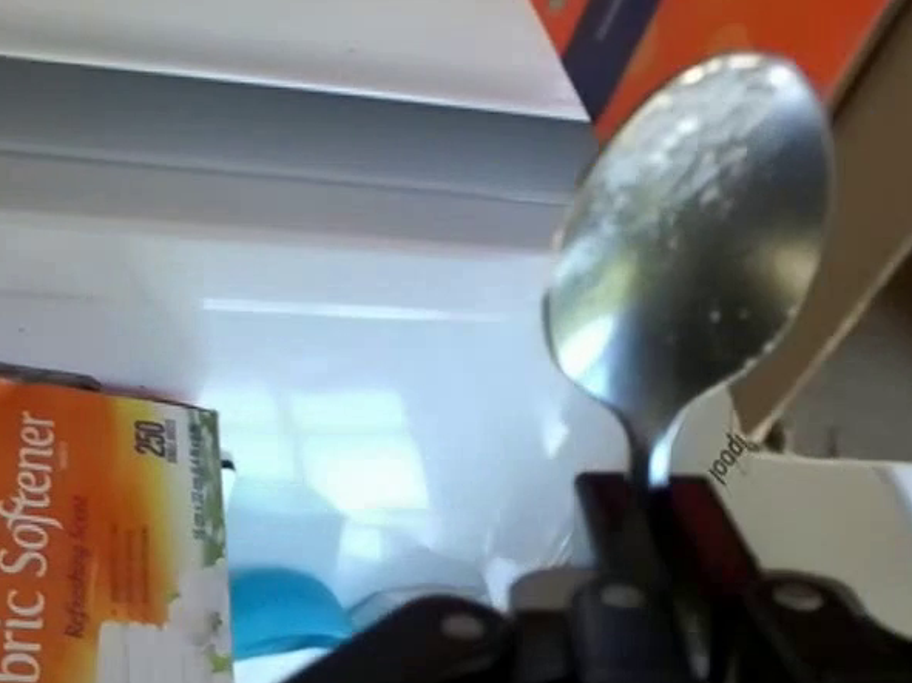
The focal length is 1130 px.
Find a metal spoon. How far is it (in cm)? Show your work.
Position in the image: (690, 239)
Endpoints: (578, 384), (812, 90)
Span in the image = √((812 - 578)² + (384 - 90)²) = 376 px
True span ≈ 4.8 cm
Depth = focal length × true span / span in the image = 1130 × 4.8 / 376 = 14.4 cm
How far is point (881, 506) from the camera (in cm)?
51.9
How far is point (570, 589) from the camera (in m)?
0.143
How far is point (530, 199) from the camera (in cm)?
49.9
